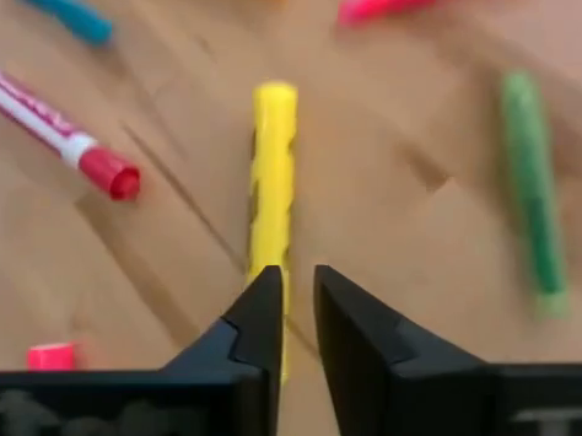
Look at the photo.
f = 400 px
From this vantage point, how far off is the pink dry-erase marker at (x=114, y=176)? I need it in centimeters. About 17.7 centimeters.
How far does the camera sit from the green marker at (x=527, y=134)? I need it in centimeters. About 15.0 centimeters.
